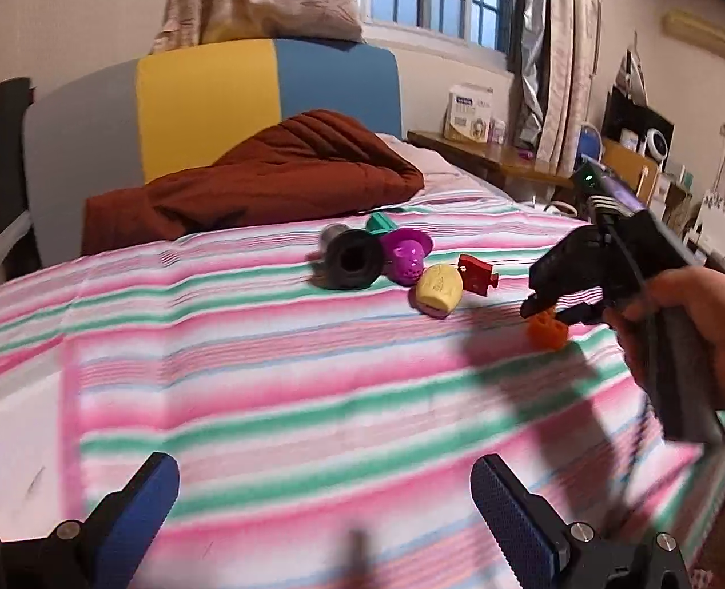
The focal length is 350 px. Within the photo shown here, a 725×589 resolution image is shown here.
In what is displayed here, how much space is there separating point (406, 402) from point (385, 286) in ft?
0.476

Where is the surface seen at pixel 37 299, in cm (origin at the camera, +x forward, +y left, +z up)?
(28.6, 38.2, 1.5)

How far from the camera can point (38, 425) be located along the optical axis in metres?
0.160

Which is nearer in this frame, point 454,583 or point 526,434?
point 454,583

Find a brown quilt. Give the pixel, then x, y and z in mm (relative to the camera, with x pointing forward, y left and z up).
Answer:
(265, 180), at (446, 127, 157)

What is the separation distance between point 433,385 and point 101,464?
0.756 feet

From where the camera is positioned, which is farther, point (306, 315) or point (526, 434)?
point (306, 315)

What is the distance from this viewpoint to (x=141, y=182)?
2.537 ft

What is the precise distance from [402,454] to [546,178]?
114.9 cm

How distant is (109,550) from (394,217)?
492 millimetres

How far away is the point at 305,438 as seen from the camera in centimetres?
19.3

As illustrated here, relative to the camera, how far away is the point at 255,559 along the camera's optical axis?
0.127 metres

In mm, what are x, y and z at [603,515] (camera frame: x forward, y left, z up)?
(155, -164, -132)

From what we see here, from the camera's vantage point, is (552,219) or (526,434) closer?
(526,434)

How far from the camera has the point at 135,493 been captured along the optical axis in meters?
0.066

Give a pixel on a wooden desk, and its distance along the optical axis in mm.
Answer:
[493,158], 1016 mm

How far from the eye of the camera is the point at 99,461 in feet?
0.500

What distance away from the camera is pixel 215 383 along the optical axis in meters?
0.220

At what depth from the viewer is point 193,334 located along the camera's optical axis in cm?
26.0
